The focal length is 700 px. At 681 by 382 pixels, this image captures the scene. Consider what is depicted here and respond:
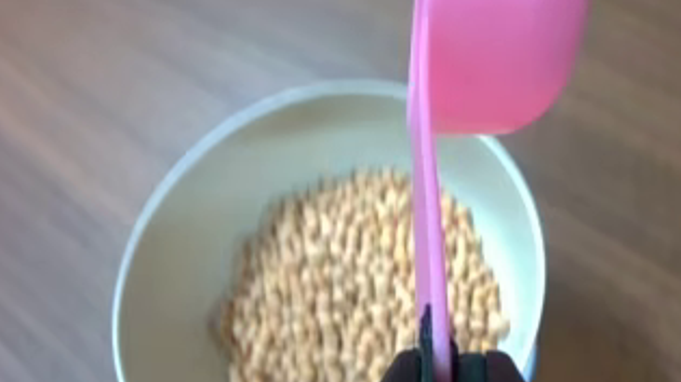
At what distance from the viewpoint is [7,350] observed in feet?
1.40

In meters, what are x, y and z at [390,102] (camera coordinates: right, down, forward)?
(0.022, -0.038, 0.301)

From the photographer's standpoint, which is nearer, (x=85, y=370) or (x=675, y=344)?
(x=675, y=344)

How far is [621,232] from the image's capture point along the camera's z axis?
0.35 m

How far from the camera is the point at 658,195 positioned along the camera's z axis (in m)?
0.35

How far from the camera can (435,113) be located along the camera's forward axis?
139 mm

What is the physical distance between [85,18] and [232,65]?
0.14 m

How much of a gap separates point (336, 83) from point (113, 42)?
6.91 inches

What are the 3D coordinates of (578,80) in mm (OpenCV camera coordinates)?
(139, -64, 392)

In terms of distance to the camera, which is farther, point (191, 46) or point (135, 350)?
point (191, 46)

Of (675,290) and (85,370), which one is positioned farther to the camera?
(85,370)

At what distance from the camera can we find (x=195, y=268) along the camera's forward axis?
0.33 meters

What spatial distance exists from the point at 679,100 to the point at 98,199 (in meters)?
0.35

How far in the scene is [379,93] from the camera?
30.0 cm

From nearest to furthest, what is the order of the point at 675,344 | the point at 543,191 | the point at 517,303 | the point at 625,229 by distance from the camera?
1. the point at 517,303
2. the point at 675,344
3. the point at 625,229
4. the point at 543,191

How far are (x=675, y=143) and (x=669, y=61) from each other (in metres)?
0.06

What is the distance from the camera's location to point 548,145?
38.0 centimetres

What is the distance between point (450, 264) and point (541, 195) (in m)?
0.09

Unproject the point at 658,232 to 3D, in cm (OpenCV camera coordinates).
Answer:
(16.2, 2.2, 34.0)

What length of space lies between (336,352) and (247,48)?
245 millimetres

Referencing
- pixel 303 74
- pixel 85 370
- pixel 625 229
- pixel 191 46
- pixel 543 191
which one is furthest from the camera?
pixel 191 46

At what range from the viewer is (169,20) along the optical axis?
512 millimetres

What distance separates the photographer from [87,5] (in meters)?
0.54
